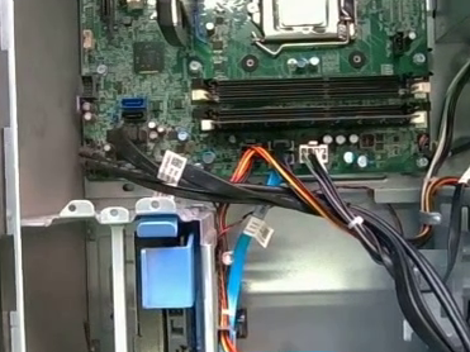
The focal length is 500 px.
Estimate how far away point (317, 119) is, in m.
0.322
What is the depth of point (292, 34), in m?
0.348
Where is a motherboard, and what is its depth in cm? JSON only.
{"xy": [252, 14], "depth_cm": 35.2}
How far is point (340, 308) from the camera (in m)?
0.370
